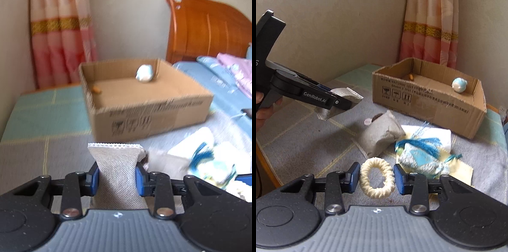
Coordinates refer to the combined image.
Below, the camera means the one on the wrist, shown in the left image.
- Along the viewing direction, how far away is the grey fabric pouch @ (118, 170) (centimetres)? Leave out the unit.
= 13.5
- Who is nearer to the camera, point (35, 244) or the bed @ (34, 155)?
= point (35, 244)
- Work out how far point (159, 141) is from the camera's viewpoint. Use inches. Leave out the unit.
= 11.8
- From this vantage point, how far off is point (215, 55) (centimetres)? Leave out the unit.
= 117.5
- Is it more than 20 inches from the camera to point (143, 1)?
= Yes
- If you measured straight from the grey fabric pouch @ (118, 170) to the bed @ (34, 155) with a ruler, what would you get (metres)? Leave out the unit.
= 0.197
